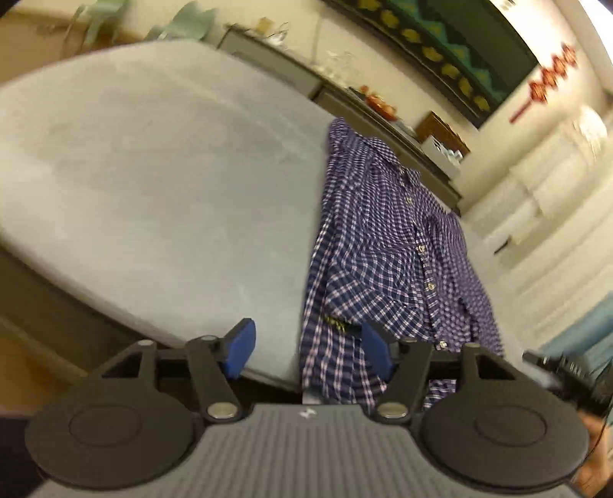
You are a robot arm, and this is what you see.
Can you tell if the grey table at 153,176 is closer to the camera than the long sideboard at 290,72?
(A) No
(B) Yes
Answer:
(B)
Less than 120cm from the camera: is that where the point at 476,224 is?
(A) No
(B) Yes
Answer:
(A)
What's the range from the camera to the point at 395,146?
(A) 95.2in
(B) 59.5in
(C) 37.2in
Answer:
(B)
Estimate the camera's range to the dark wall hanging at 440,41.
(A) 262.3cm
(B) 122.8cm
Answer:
(B)
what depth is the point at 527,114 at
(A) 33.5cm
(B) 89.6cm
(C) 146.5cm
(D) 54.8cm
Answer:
(C)
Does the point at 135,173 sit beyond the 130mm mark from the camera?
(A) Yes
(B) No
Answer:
(A)
